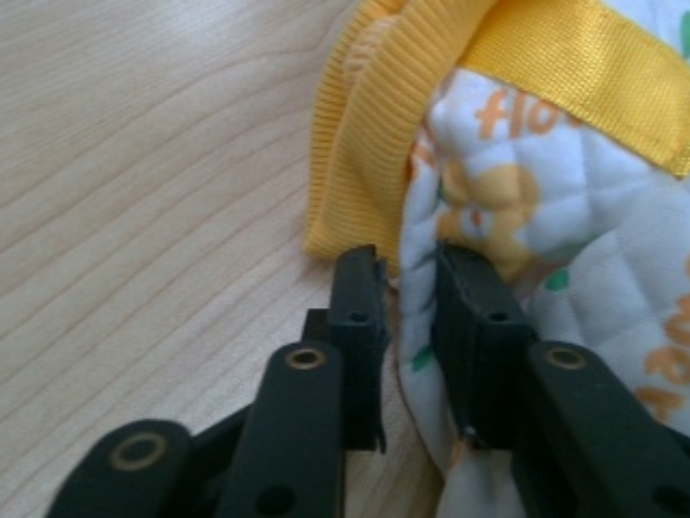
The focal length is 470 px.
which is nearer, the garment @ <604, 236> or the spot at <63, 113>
The garment @ <604, 236>.
